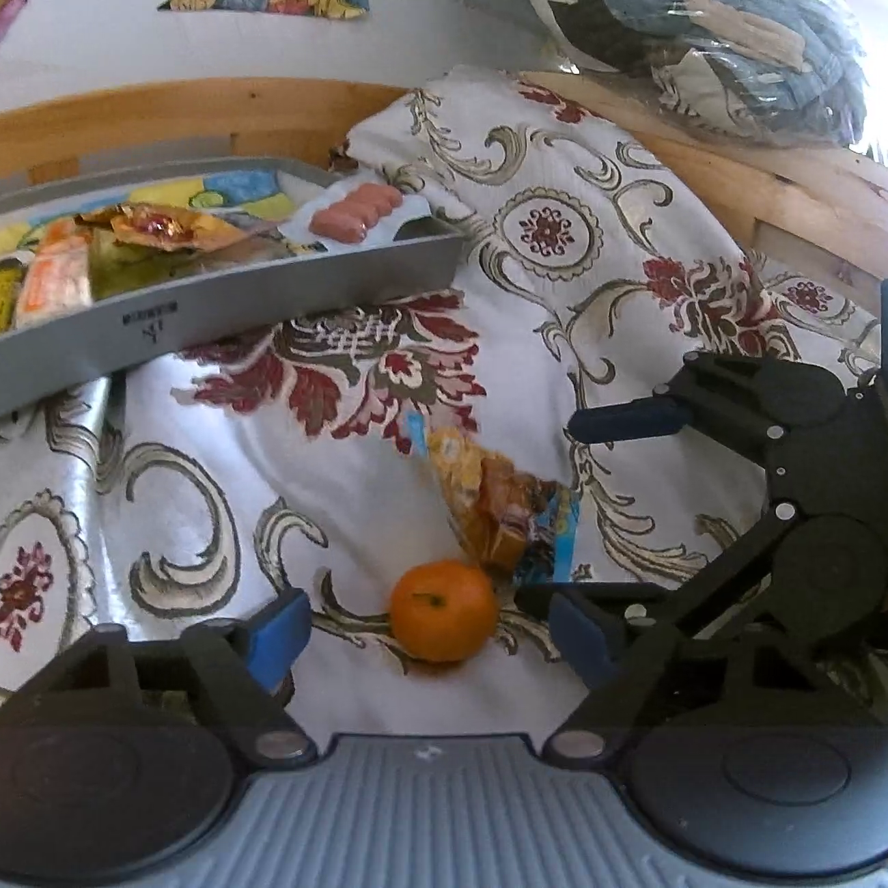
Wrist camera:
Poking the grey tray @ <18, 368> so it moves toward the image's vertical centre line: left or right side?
left
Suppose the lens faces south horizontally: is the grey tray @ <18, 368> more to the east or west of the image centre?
east
